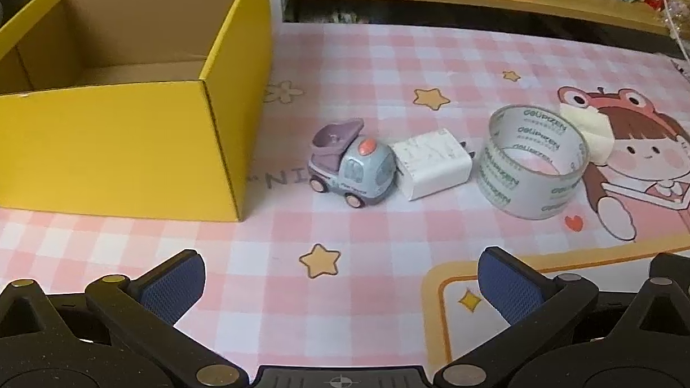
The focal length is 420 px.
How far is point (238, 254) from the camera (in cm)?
26.5
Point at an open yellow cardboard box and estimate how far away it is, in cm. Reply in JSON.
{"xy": [106, 150], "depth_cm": 23.2}
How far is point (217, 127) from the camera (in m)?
0.23
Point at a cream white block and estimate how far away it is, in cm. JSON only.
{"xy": [596, 131], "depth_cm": 31.9}
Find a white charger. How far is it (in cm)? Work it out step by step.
Position in the image: (433, 163)
Edges: (422, 133), (440, 191)
Size in the image = sqrt((440 - 422)^2 + (191 - 133)^2) = 61 px
Actual size: about 4.5 cm
Distance = focal length * actual size / size in the image = 420 * 4.5 / 61 = 31.0 cm
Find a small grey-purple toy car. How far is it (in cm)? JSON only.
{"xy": [351, 164], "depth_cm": 27.8}
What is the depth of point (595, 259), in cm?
25.9
